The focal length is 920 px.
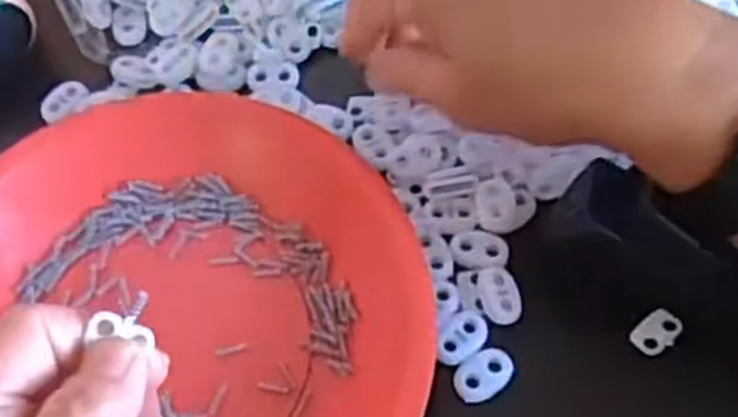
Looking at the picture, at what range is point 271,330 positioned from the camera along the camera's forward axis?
0.350 meters

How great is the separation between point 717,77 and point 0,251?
0.268 metres

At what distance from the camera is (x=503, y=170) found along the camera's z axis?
1.216 ft

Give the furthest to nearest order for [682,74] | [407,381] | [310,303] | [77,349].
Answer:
[310,303]
[407,381]
[682,74]
[77,349]

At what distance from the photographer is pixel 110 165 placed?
381 mm

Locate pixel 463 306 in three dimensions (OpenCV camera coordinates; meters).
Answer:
(0.036, 0.037, 0.349)

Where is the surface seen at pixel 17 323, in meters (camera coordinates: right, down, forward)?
(-0.093, 0.030, 0.241)

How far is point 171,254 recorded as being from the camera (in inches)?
14.38

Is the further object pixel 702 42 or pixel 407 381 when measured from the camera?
pixel 407 381

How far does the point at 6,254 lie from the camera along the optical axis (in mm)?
361

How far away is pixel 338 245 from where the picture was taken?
0.357 metres

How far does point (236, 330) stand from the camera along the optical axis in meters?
0.351

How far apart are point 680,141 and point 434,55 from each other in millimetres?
81

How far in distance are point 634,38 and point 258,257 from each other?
0.537 feet

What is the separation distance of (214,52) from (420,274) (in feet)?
0.470

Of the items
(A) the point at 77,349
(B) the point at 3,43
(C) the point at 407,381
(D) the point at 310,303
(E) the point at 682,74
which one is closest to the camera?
(A) the point at 77,349

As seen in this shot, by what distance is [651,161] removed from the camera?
0.283 metres

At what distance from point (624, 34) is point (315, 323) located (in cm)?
15.2

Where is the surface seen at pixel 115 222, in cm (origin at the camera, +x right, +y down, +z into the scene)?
(-10.4, 0.6, 37.3)

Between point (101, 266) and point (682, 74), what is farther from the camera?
point (101, 266)

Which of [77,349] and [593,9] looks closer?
[77,349]

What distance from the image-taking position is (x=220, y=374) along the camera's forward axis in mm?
342

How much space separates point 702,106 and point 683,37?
0.95 inches
